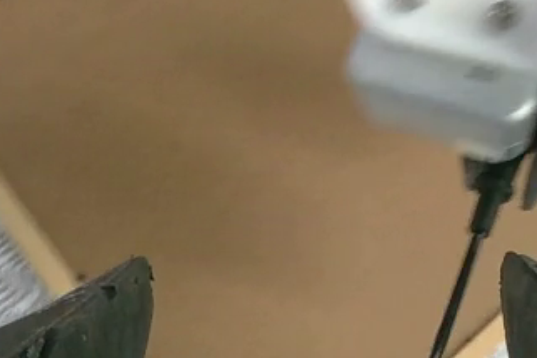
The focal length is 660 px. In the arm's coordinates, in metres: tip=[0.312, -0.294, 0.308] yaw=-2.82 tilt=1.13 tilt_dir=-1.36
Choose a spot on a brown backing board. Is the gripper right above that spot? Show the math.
Brown backing board: at (134, 86)
Spot straight below the gripper: (224, 329)
Error right in the picture ≈ -0.067 m
Error up in the picture ≈ 0.162 m
Picture right, in the arm's axes = (cos(yaw), sin(yaw)) = (cos(-2.82), sin(-2.82)) = (-0.949, -0.316)
Picture up, in the arm's axes = (-sin(yaw), cos(yaw)) = (0.316, -0.949)
Move = error right × picture right + error up × picture up = -0.067 × (-0.949, -0.316) + 0.162 × (0.316, -0.949) = (0.115, -0.133) m
Target = tip + move = (0.312, -0.294) + (0.115, -0.133) = (0.427, -0.427) m
Length of the move = √(0.115² + (-0.133)²) = 0.176 m
Lined up (within 0.02 m)? 0.176 ≥ 0.02, so no
